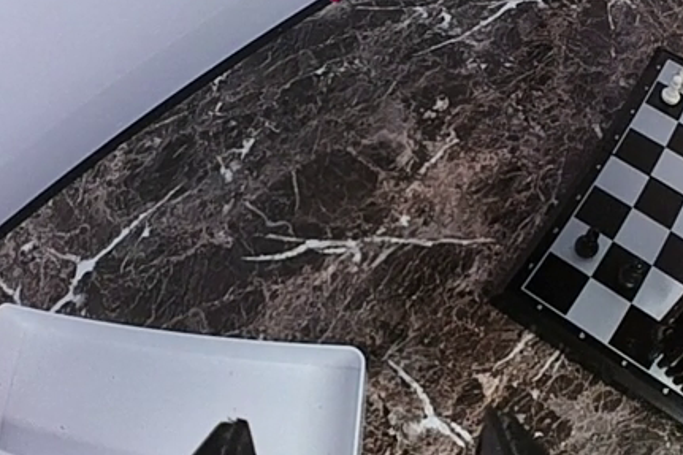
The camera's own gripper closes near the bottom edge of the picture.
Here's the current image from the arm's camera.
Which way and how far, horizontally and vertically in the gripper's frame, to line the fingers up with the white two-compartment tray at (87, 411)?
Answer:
Left by 18.2cm / down by 19.4cm.
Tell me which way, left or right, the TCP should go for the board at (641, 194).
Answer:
Right.
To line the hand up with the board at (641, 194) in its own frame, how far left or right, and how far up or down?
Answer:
Right by 19.4cm / down by 7.6cm.
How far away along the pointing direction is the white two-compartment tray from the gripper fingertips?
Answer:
Approximately 14.8cm.
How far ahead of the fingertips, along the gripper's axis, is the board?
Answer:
Approximately 24.0cm.
